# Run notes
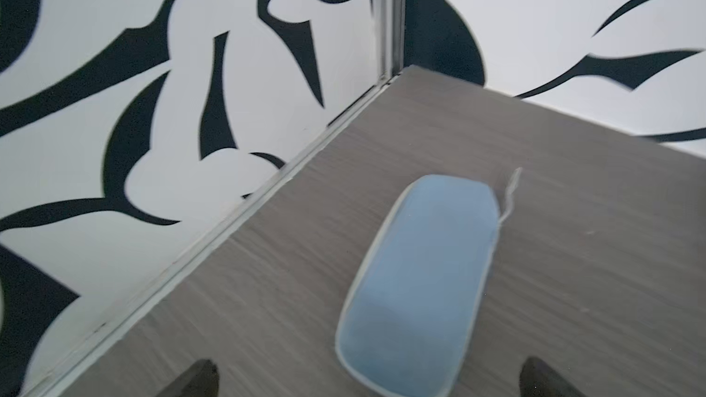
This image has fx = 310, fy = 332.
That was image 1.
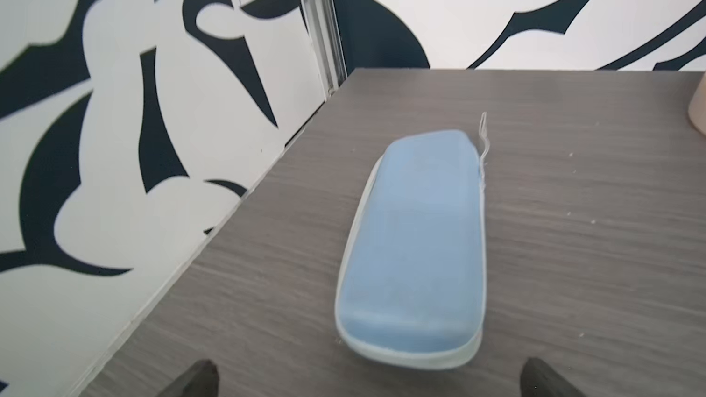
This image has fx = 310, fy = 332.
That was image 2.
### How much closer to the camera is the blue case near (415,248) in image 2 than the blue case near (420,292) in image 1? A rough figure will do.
3 cm.

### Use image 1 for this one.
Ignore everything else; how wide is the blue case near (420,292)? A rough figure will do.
8 cm.

